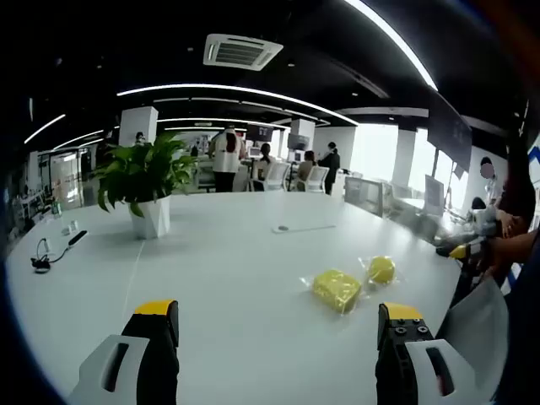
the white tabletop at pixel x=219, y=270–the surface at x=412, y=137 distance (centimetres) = 524
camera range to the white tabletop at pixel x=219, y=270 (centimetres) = 40
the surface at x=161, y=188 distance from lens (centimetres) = 43
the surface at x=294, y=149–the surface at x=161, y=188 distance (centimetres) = 348
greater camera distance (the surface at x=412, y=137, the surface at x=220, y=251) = surface at x=412, y=137
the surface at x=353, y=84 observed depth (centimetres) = 274
